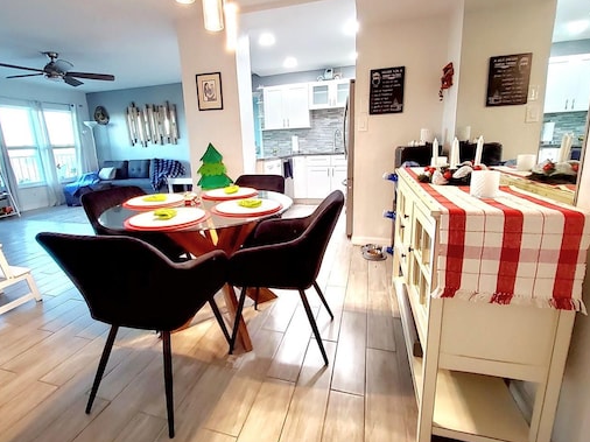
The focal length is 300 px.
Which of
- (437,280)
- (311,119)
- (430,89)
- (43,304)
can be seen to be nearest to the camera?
(437,280)

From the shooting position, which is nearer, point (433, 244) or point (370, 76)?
point (433, 244)

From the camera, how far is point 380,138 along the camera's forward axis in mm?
2978

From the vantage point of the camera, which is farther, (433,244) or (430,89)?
(430,89)

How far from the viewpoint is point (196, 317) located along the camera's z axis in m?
1.91

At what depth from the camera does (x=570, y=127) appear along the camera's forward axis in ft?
3.41

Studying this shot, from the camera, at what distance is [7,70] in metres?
4.46

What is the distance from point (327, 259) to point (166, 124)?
537 cm

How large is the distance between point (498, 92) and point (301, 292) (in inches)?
57.0

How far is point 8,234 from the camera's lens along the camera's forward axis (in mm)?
3822

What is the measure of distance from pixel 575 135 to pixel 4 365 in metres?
2.66

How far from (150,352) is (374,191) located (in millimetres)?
2432

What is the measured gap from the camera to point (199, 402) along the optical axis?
4.21 ft

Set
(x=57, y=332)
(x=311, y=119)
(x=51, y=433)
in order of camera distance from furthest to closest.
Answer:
(x=311, y=119) > (x=57, y=332) > (x=51, y=433)

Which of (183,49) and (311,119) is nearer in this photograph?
(183,49)

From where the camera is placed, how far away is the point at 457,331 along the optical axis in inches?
39.3

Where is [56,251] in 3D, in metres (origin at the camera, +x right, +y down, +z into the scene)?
(-0.83, 0.10, 0.97)

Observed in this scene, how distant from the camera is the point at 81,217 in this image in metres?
4.73

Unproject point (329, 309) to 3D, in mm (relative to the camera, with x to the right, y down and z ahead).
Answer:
(195, 532, 1858)

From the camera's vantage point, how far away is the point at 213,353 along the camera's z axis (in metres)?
1.58

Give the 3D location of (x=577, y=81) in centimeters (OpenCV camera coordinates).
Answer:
(87, -44, 101)

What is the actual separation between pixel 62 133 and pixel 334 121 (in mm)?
5870

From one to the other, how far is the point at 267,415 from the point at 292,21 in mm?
3504
